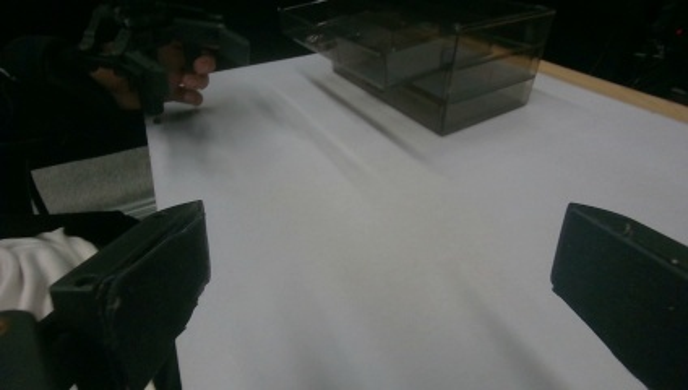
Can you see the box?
yes
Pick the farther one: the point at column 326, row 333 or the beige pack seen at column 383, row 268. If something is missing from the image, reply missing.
missing
